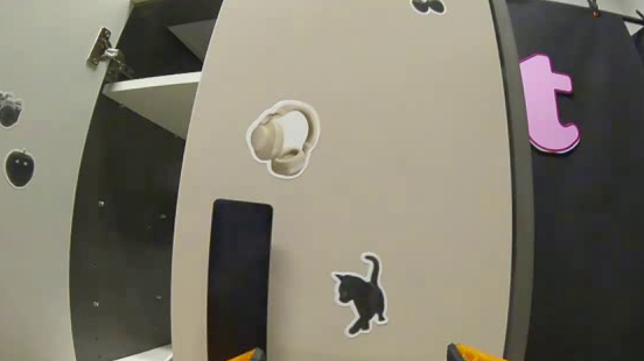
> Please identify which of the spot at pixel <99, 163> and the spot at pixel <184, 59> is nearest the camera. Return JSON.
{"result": "spot at pixel <99, 163>"}
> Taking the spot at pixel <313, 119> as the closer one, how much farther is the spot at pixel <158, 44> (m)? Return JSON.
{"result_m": 0.265}
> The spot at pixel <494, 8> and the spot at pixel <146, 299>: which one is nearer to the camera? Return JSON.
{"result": "spot at pixel <494, 8>"}
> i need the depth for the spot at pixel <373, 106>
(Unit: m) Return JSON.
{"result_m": 0.281}
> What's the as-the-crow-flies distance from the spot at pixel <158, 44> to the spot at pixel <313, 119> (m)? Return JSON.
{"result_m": 0.428}
